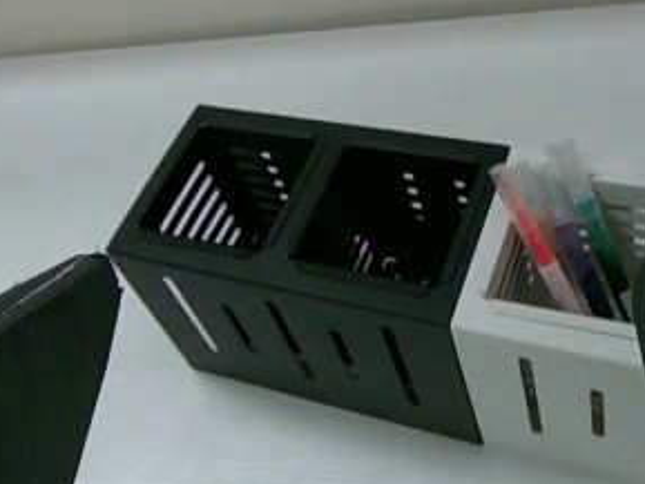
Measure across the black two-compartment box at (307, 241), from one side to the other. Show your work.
Physical size ≈ 15.6 cm
Edges: (287, 391), (324, 123)
Size in pixels = √((324 − 287)² + (391 − 123)²) = 271 px
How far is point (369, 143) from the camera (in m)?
0.46
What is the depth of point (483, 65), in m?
0.67
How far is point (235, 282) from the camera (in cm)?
42.6
